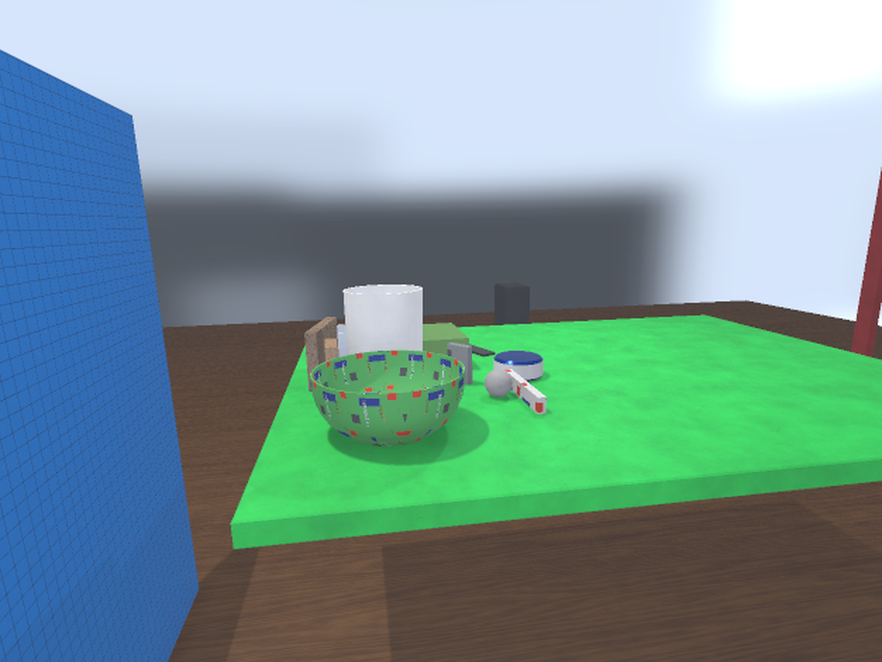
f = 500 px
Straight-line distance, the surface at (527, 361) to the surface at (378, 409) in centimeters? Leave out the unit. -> 36.1
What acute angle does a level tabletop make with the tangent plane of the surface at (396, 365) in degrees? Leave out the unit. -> 82
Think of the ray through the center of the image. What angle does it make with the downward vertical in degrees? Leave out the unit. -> 78
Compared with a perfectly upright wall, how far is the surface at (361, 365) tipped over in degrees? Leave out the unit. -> 6
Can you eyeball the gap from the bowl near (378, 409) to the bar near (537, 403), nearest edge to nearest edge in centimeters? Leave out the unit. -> 11.3
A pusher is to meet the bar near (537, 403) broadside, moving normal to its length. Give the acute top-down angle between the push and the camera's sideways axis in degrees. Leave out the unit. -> 12
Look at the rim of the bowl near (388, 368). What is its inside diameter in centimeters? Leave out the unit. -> 19.3
